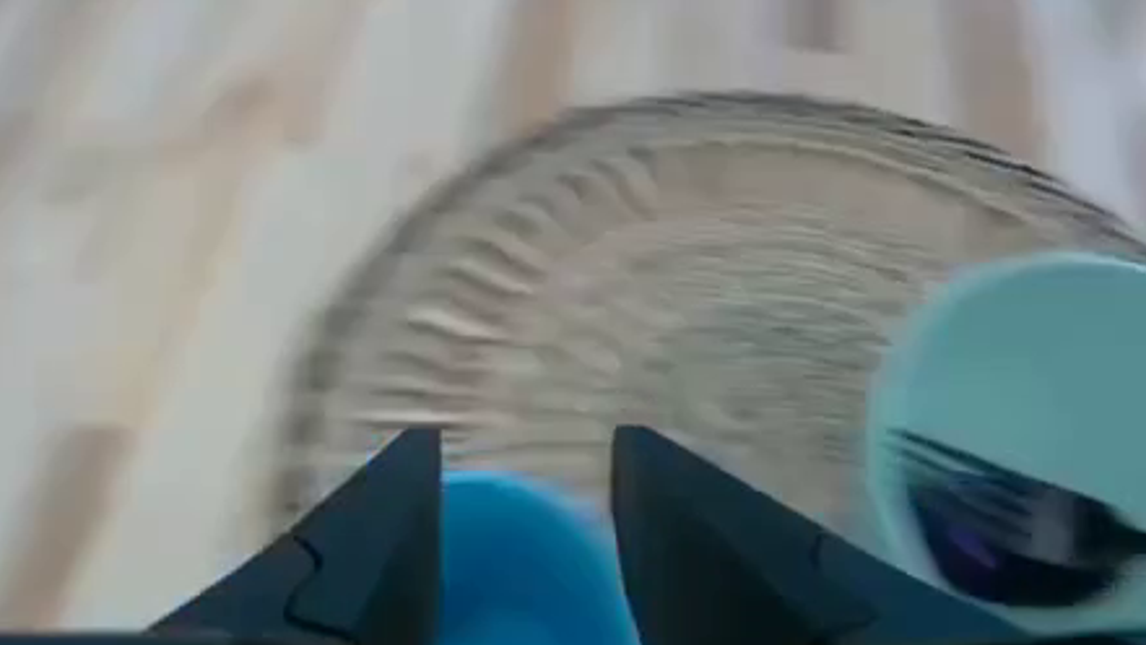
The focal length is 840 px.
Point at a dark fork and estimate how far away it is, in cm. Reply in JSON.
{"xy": [1030, 539], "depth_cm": 25.1}
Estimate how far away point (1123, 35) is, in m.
0.424
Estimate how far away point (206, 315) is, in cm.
36.3
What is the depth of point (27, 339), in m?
0.361
